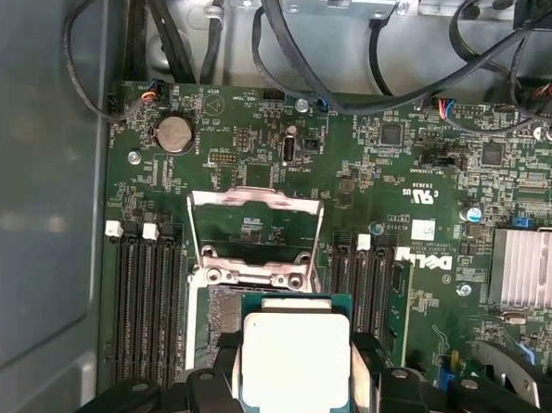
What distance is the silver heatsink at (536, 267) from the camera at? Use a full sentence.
The estimated depth of the silver heatsink at (536, 267) from the camera is 20.0 centimeters.

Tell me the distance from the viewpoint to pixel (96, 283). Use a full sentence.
The camera depth at pixel (96, 283) is 21.2 centimeters.

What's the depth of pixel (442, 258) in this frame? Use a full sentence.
The camera sees pixel (442, 258) at a depth of 21.2 centimeters.

